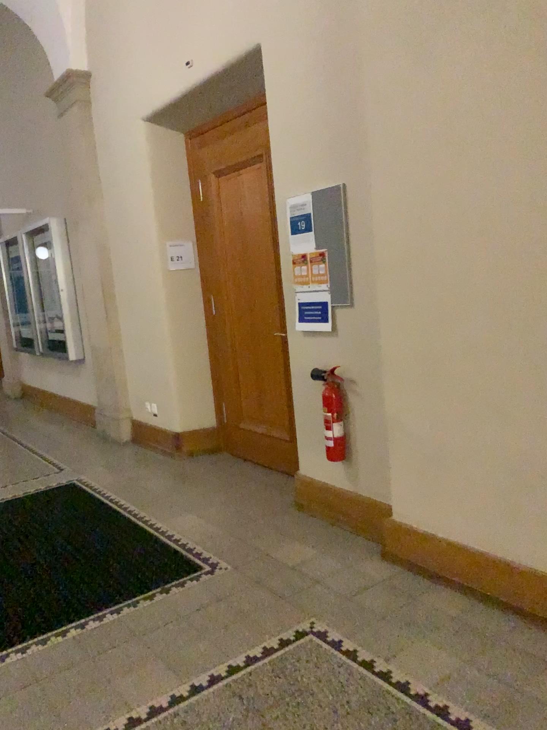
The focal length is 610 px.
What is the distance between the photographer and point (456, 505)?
8.46 feet

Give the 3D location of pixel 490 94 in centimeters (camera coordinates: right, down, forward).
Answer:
(78, -94, 217)

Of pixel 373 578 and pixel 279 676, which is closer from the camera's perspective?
pixel 279 676

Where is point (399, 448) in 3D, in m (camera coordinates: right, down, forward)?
(0.58, 0.42, 2.78)

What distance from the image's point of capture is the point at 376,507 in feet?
10.2

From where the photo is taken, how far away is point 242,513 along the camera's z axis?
3.68m

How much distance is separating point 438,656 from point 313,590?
67 centimetres

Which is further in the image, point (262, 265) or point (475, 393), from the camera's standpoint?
point (262, 265)

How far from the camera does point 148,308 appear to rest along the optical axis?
496cm

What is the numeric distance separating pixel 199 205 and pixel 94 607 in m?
3.14

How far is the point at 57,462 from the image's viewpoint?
16.3 feet

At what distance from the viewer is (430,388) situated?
2.61 metres

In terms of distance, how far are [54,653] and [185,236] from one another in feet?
10.6

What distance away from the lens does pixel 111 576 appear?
2996mm

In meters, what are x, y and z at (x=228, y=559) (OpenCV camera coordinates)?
(-0.23, 1.02, 3.08)

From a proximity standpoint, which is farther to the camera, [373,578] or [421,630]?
[373,578]

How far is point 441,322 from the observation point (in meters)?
2.50

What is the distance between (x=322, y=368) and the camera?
3.30 m

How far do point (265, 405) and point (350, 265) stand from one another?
1633 millimetres

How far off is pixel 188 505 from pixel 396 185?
237 centimetres

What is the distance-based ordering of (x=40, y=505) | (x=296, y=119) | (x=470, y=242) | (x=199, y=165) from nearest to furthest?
(x=470, y=242) < (x=296, y=119) < (x=40, y=505) < (x=199, y=165)

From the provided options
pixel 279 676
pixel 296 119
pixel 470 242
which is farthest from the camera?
pixel 296 119

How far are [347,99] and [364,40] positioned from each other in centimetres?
29
